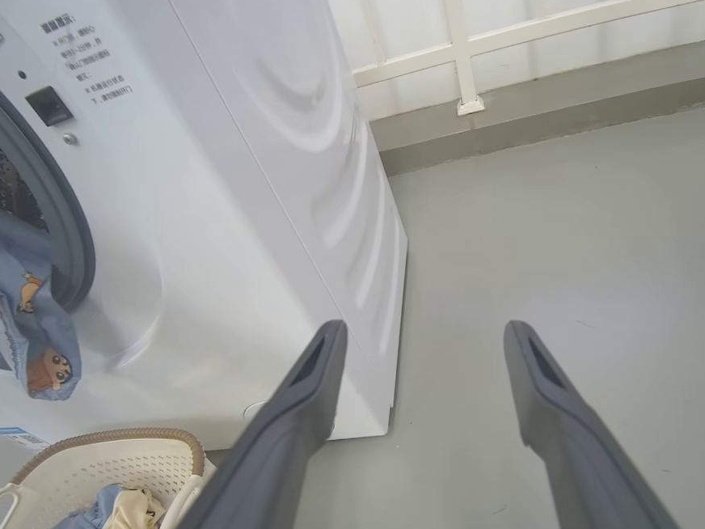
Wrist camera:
The spot at pixel column 23, row 142 is at a depth of 11.7 inches.
Between the spot at pixel column 244, row 382 and the spot at pixel column 23, row 142, the distance is 10.6 inches.
The straight-line distance between the spot at pixel column 150, row 107 and the spot at pixel column 320, row 307 is 7.9 inches.
The spot at pixel column 150, row 107 sits 9.6 inches from the camera.
From the camera's viewpoint, the farther of the spot at pixel column 244, row 382 and the spot at pixel column 466, row 385 is the spot at pixel column 466, row 385.
In camera coordinates, the spot at pixel column 320, row 307 has a depth of 14.6 inches.
The range from the camera to the spot at pixel column 179, row 477 is 20.6 inches.
In camera coordinates, the spot at pixel column 678, row 474 has a depth of 13.1 inches.
